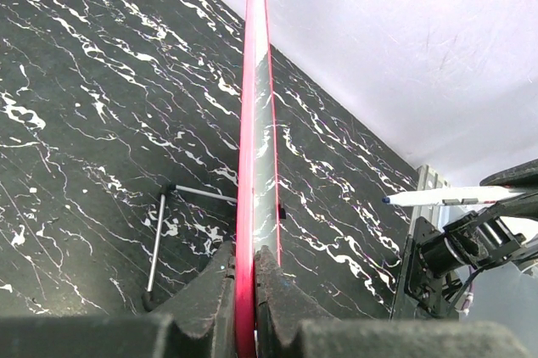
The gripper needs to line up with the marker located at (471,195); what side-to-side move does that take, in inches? 5in right, roughly.
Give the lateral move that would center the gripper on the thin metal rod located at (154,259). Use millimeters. Should be 101mm left.
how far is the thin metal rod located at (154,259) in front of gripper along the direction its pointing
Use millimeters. The thin metal rod located at (154,259): 125mm.
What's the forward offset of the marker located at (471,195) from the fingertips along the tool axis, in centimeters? Roughly 6cm.
